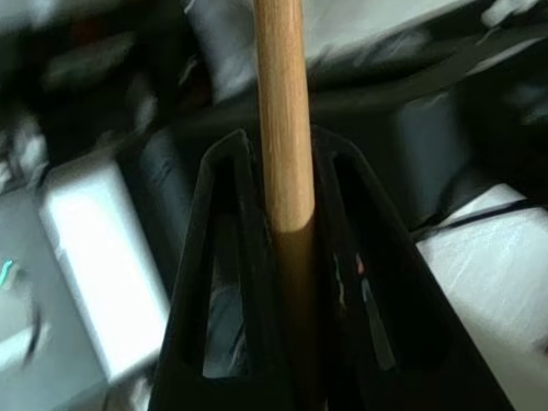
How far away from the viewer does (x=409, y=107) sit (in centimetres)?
32.3

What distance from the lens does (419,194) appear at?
0.330 metres

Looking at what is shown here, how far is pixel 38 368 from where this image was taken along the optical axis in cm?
45.0

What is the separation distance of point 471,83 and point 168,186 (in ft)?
0.737

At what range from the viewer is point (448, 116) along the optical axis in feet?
1.073

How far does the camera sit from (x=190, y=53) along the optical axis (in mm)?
796

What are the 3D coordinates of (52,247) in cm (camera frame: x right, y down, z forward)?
(-14.3, 2.7, 44.9)

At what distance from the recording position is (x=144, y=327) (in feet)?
1.584

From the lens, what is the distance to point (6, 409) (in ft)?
1.446

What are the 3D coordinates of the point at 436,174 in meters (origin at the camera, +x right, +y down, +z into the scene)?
(0.073, -0.014, 0.330)

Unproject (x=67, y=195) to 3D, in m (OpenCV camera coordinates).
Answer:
(-0.134, -0.006, 0.451)

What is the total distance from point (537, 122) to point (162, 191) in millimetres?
251

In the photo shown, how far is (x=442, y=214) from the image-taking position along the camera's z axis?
32.8cm

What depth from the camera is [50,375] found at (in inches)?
17.89
